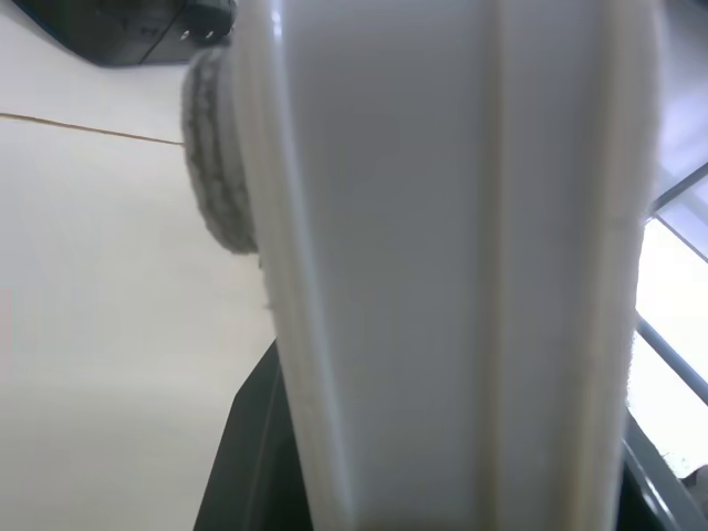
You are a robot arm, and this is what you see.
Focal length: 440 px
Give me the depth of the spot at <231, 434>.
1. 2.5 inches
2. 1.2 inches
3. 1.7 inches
1.

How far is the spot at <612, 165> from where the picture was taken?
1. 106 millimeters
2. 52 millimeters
2.

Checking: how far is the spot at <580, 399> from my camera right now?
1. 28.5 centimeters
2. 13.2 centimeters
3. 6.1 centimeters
3.

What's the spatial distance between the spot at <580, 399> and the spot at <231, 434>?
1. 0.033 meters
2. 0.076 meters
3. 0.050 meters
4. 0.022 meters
3.

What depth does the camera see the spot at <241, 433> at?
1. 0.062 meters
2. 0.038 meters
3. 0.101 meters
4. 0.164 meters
1.

